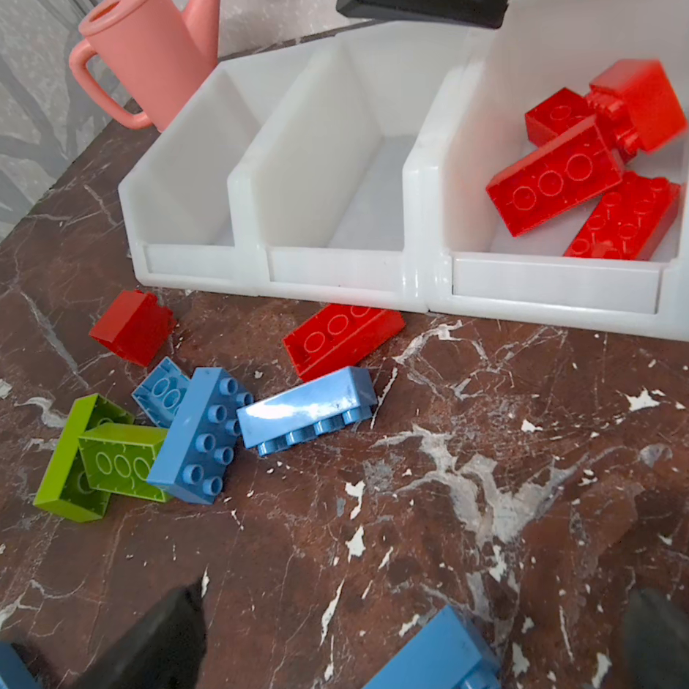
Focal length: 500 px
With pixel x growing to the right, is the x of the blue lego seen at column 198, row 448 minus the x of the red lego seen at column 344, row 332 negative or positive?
negative
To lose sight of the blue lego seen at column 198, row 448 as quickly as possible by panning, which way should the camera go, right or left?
right
